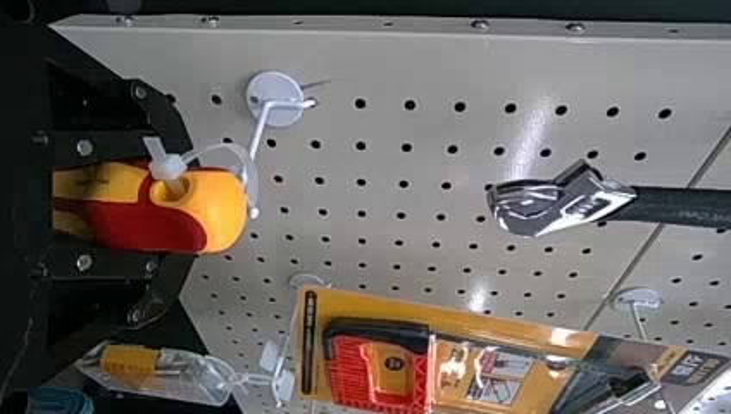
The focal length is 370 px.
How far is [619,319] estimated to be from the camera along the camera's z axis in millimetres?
338

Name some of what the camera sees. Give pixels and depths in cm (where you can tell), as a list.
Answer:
- white hook (276,106): 21.7 cm
- handle (185,207)

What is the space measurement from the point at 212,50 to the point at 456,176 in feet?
0.54

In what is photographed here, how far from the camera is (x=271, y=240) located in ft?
0.99

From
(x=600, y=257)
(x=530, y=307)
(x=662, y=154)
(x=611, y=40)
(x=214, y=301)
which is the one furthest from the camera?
(x=214, y=301)

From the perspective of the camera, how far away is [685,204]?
0.15 m

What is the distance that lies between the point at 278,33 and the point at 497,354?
24.2 cm

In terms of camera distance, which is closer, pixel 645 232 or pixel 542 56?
pixel 542 56

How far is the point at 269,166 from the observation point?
25.3 cm

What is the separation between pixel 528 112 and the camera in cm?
21.5

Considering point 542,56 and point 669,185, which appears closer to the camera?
point 542,56

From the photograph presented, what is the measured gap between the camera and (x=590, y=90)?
0.20 m

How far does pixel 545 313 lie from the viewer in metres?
0.34

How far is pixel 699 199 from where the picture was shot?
14.7cm

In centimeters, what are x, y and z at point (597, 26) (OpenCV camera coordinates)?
(12.4, -9.6, 19.8)

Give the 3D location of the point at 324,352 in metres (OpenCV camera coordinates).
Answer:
(-0.028, 0.101, 0.255)

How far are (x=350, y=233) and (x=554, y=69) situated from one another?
173 mm

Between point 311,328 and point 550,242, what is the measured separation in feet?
0.62
